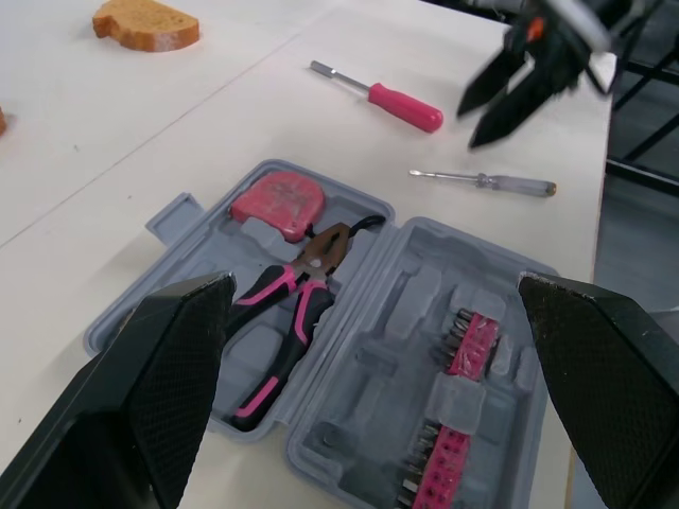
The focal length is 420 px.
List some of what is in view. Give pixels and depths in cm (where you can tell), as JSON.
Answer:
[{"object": "pink tape measure", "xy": [281, 196], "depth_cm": 32.0}, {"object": "thin clear-handled screwdriver", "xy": [484, 181]}]

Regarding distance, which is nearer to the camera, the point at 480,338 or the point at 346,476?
the point at 346,476

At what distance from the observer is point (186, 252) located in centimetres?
28.3

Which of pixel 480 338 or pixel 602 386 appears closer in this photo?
pixel 602 386

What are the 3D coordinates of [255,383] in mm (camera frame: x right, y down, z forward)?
(-48, 73, 236)

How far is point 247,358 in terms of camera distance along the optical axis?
24.4cm

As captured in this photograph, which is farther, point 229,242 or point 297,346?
point 229,242

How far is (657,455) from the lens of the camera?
0.06 m

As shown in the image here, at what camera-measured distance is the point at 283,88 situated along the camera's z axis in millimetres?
453

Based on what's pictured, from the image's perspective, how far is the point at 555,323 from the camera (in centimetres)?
8.8

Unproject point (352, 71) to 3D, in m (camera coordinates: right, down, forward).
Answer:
(0.014, -0.213, 0.490)

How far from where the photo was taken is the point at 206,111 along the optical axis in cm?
41.3

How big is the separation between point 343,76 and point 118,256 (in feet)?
1.02

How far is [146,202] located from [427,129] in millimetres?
272

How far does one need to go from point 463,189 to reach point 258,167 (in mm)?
181

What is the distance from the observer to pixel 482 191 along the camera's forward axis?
377 mm

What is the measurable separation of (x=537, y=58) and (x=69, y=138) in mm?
382

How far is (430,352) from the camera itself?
259 mm
